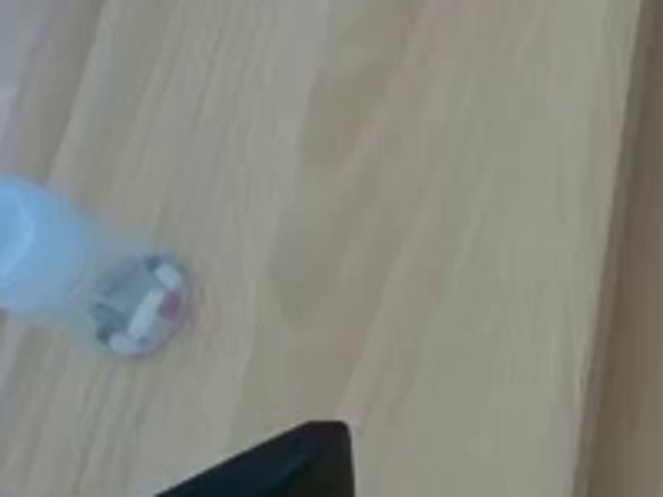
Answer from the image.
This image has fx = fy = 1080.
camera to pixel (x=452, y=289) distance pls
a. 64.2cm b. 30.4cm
b.
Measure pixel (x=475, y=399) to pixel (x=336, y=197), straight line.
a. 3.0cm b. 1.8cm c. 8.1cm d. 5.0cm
c.
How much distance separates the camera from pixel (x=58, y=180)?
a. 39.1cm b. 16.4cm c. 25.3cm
a.
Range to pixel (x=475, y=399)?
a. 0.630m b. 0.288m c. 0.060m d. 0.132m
b.
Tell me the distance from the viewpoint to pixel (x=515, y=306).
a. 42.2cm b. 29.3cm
b.
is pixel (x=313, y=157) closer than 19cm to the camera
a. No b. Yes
a.
